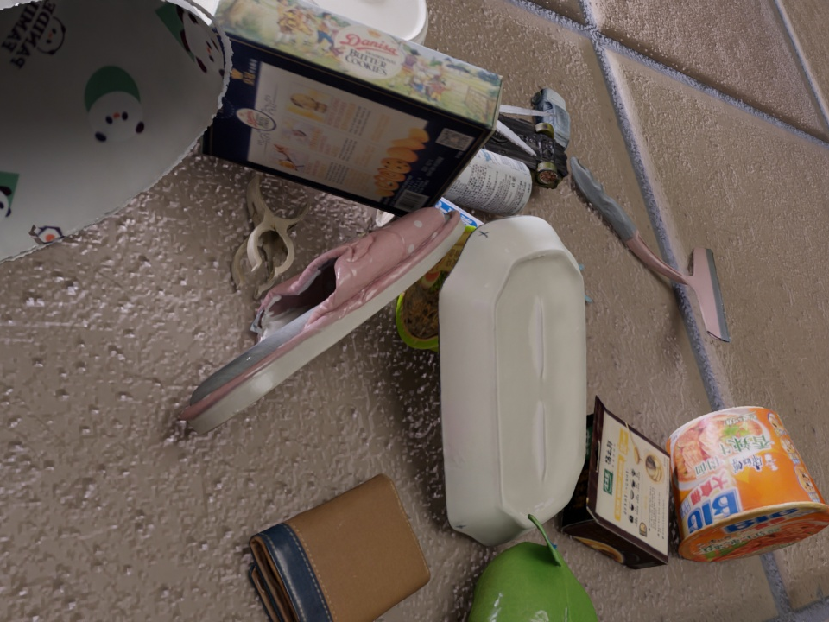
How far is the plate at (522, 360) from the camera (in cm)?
62.0
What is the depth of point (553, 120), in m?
0.915
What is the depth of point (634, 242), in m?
0.931
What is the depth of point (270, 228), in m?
0.581
